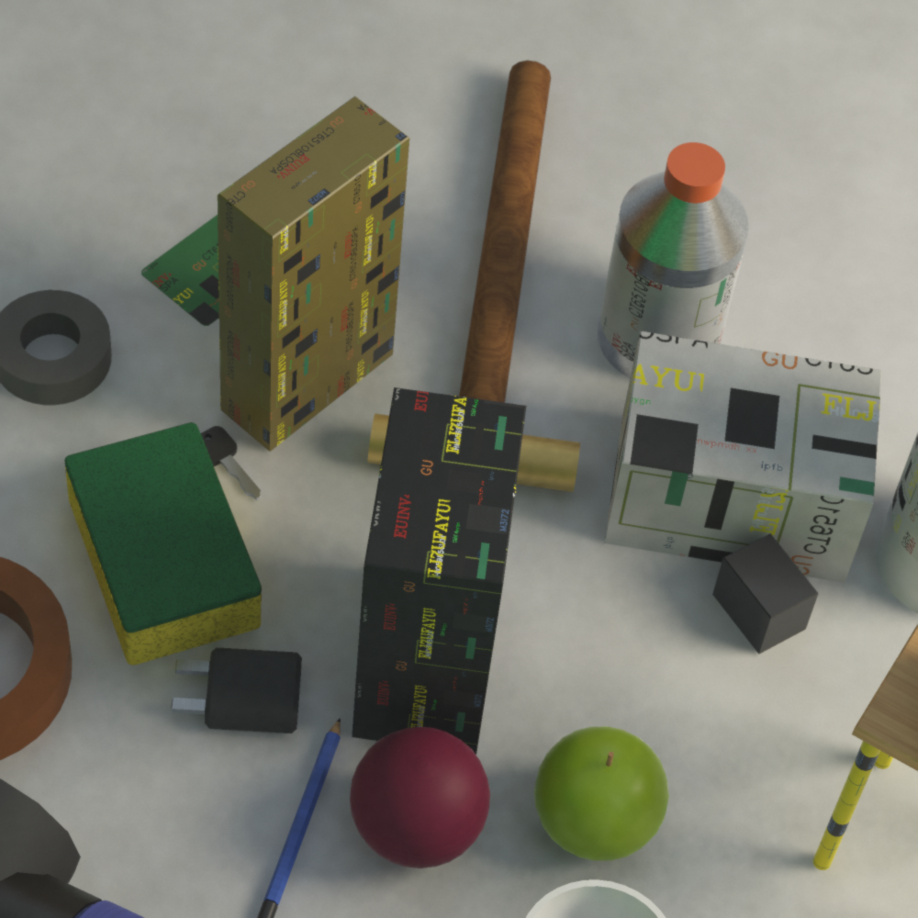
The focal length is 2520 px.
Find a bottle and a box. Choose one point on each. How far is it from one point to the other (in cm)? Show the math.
Bottle: at (673, 256), depth ≈ 130.5 cm
Box: at (436, 564), depth ≈ 112.3 cm
Gap across the image ≈ 19.4 cm
Depth gap = 130.5 - 112.3 = 18.2 cm
Straight-line distance = √(gap across the image² + depth gap²) = √(19.4² + 18.2²) = 26.6 cm
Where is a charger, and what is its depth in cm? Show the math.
Location: (245, 689)
Opposite edges: (233, 730), (238, 649)
Apparent span = √((238 - 233)² + (730 - 649)²) = 81 px
Actual span ≈ 4.2 cm
Depth = focal length × actual span / apparent span = 2520 × 4.2 / 81 = 130.7 cm
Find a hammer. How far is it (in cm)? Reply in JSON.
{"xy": [507, 278], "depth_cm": 139.4}
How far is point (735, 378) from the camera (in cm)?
130.1
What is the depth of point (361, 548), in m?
1.317
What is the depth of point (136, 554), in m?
1.260
